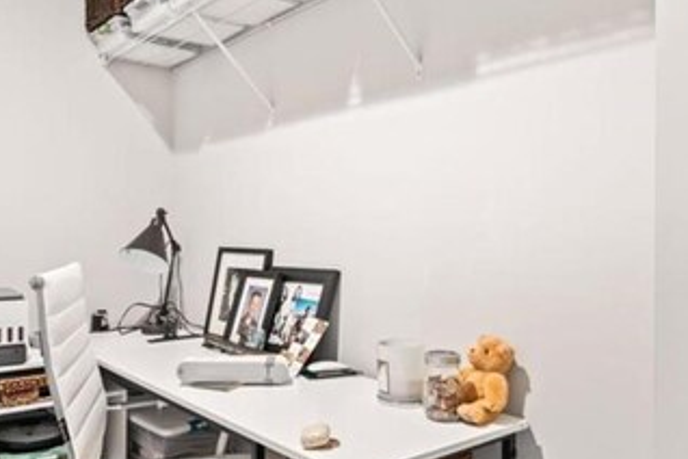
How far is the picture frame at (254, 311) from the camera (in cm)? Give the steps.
Opposite edges: (261, 270), (243, 352)
Real size ~ 29.0 cm
Size in pixels = sqrt((261 - 243)**2 + (352 - 270)**2) = 84 px
Focal length ~ 630 px
Distance from the camera = focal length * real size / size in pixels = 630 * 29.0 / 84 = 217.5 cm
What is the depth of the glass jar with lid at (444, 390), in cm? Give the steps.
Opposite edges: (443, 349), (441, 422)
Real size ~ 16.8 cm
Size in pixels = sqrt((443 - 441)**2 + (422 - 349)**2) = 73 px
Distance from the camera = focal length * real size / size in pixels = 630 * 16.8 / 73 = 145.0 cm
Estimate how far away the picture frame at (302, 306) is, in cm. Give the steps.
Opposite edges: (279, 268), (278, 351)
Real size ~ 26.9 cm
Size in pixels = sqrt((279 - 278)**2 + (351 - 268)**2) = 83 px
Distance from the camera = focal length * real size / size in pixels = 630 * 26.9 / 83 = 204.2 cm
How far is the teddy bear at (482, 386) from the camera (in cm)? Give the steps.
Opposite edges: (491, 334), (478, 426)
Real size ~ 21.4 cm
Size in pixels = sqrt((491 - 478)**2 + (426 - 334)**2) = 93 px
Distance from the camera = focal length * real size / size in pixels = 630 * 21.4 / 93 = 145.0 cm
